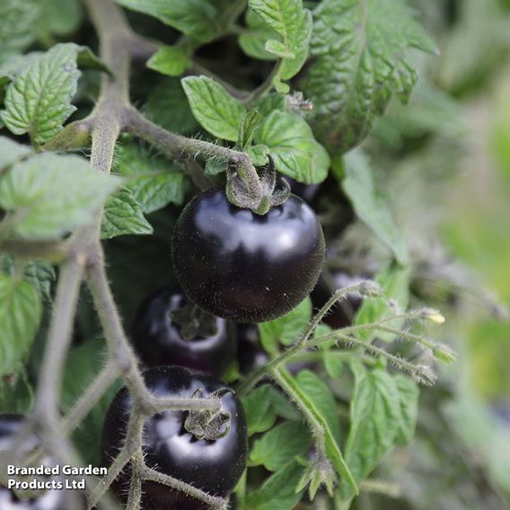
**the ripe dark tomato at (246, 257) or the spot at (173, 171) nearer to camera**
The ripe dark tomato at (246, 257)

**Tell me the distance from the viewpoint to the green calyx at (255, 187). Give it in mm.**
352 mm

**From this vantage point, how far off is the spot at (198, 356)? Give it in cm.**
40.6 cm

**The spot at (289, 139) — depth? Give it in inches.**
15.4 in

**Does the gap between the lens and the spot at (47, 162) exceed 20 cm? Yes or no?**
Yes

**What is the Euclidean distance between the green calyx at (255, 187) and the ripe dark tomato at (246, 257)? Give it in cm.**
2.4 cm

